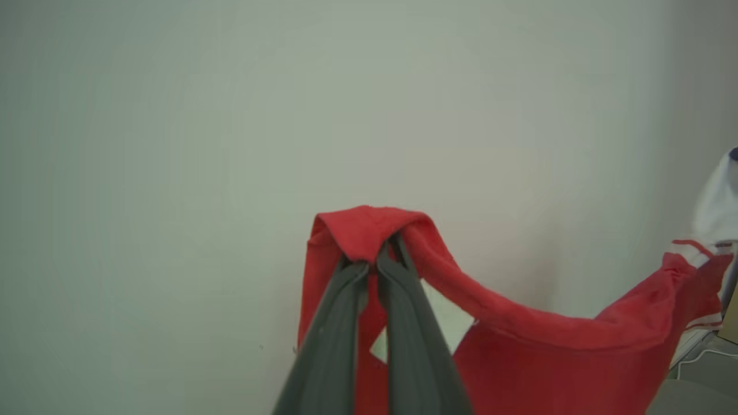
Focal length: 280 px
Q: Say the depth of the surface at [188, 271]. A rough figure will do.
A: 20 cm
Q: Tell me the distance from the camera to the surface at [238, 382]. A rough figure will do.
A: 23 cm
Q: When you look at this photo, can you tell me which of the two, the surface at [99, 375] or the surface at [204, 387], is positioned farther away from the camera that took it?
A: the surface at [204, 387]
Q: How far is the surface at [139, 47] located from the surface at [270, 62]? A rough figure will do.
A: 12 cm
Q: distance camera the surface at [200, 173]
A rough figure will do.
A: 19 cm
